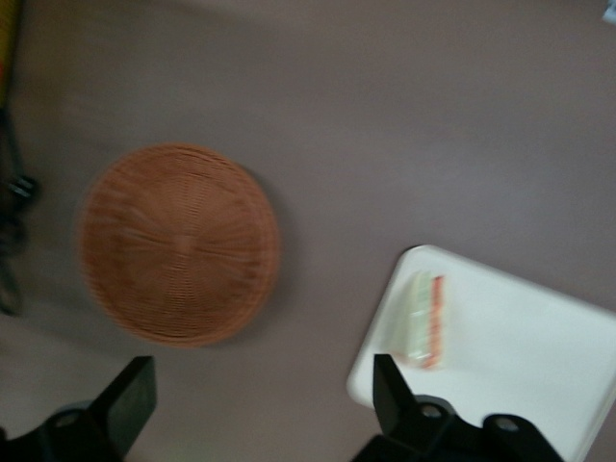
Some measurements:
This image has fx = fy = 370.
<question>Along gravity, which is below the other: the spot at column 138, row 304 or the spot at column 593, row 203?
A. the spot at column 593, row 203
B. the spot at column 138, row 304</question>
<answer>A. the spot at column 593, row 203</answer>
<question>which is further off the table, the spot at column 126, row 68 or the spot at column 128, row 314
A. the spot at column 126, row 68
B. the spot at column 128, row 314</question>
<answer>B. the spot at column 128, row 314</answer>
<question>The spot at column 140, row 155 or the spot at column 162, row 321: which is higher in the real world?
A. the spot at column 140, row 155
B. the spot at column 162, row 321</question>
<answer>A. the spot at column 140, row 155</answer>
